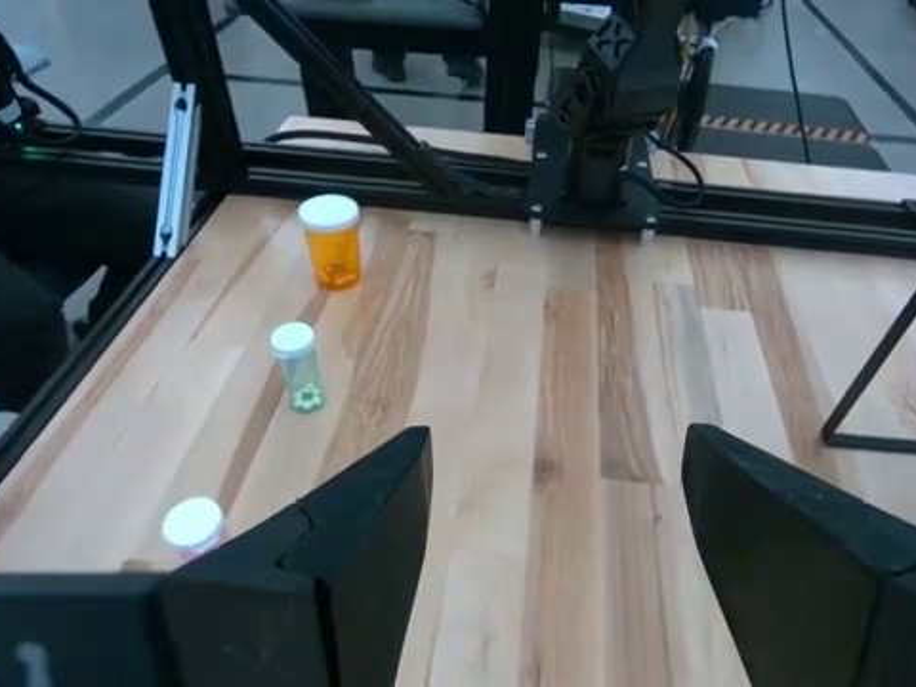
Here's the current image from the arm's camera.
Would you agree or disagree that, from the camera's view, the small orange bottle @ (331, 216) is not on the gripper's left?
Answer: disagree
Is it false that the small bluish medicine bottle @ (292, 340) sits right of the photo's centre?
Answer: yes
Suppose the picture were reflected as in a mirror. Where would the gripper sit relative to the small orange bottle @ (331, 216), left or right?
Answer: left
